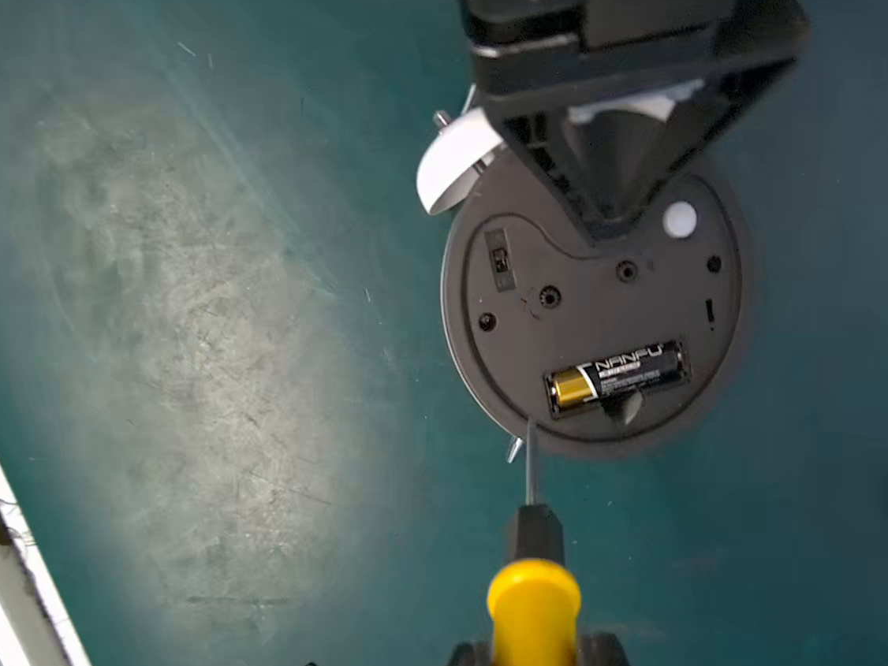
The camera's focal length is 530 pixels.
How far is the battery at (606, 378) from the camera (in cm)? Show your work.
Real span ≈ 5.4 cm
Edge pixels: (547, 395), (685, 357)
Apparent span = √((685 − 547)² + (395 − 357)²) = 143 px
Depth = focal length × real span ÷ apparent span = 530 × 5.4 ÷ 143 = 20.0 cm
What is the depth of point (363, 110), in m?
0.223
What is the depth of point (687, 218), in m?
0.191
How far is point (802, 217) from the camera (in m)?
0.259
